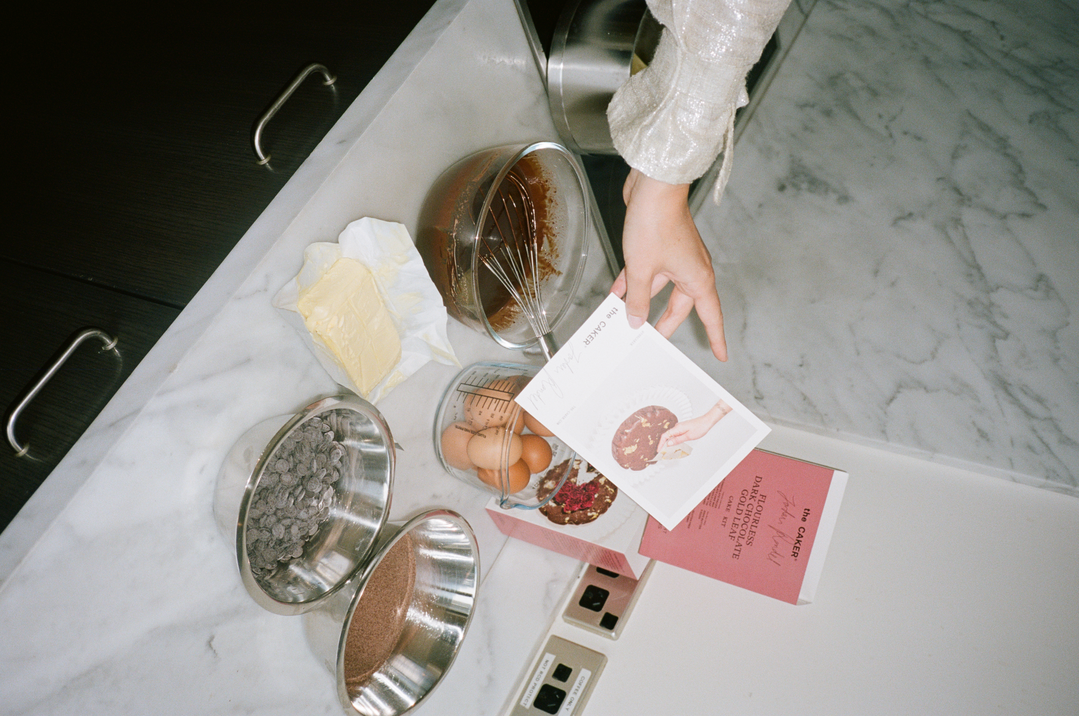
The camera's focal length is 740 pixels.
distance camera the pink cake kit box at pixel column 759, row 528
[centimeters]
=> 68.4 cm.
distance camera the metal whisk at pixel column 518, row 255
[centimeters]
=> 63.5 cm.
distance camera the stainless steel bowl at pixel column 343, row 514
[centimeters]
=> 53.8 cm.
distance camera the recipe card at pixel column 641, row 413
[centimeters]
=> 64.9 cm.
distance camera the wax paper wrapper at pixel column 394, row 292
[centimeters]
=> 58.2 cm.
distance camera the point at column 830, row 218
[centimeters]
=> 88.9 cm.
